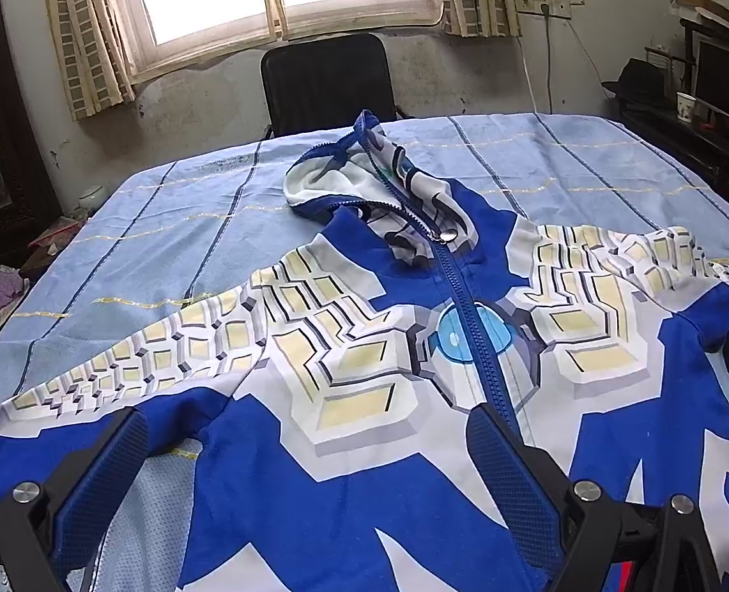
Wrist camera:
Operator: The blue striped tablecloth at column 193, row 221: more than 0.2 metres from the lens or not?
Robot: yes
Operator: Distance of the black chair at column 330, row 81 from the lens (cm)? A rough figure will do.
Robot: approximately 119 centimetres
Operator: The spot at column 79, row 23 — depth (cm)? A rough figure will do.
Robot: approximately 81 centimetres
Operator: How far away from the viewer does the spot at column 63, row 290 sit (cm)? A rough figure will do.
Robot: approximately 36 centimetres
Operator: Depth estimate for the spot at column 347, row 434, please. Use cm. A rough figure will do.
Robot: approximately 21 centimetres
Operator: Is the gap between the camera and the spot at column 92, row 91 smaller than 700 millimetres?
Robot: no
